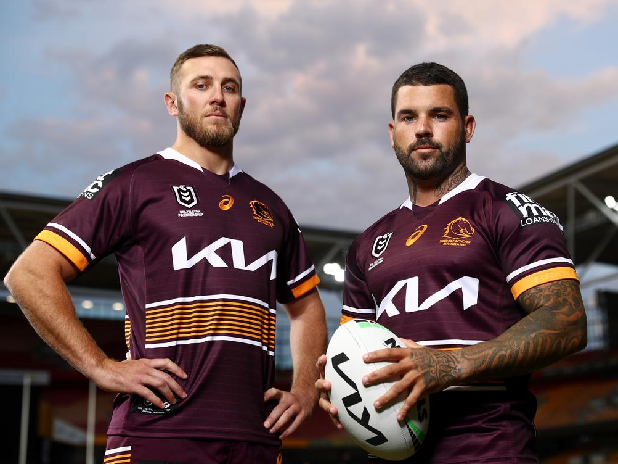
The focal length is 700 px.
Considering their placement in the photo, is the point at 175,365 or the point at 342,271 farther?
the point at 342,271

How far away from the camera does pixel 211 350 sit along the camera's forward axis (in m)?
3.48

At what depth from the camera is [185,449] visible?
10.8 feet

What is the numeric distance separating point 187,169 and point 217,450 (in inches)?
59.5

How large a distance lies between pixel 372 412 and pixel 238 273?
3.46ft

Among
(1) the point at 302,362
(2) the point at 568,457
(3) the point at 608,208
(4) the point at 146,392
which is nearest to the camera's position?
(4) the point at 146,392

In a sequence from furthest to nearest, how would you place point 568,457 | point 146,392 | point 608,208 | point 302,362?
point 568,457 > point 608,208 > point 302,362 > point 146,392

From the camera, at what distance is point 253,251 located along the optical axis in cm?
373

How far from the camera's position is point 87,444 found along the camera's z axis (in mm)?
29762

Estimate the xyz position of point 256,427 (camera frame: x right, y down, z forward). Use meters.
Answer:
(-0.26, 0.98, 3.50)

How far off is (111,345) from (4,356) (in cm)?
452

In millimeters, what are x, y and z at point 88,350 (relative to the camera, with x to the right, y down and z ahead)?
(-1038, 558, 3277)

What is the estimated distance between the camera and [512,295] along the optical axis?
343 cm

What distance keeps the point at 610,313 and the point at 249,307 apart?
1234 inches

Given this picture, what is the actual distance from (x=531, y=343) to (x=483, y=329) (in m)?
0.41

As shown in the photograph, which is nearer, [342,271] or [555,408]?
[342,271]

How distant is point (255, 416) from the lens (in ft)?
11.5

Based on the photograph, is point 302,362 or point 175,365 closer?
point 175,365

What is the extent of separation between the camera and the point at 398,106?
3.93 metres

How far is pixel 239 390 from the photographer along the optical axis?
3492 millimetres

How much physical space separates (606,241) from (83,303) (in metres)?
23.5

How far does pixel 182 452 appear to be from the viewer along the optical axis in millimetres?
3281

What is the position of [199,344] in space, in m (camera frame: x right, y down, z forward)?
(-0.54, 0.56, 3.47)
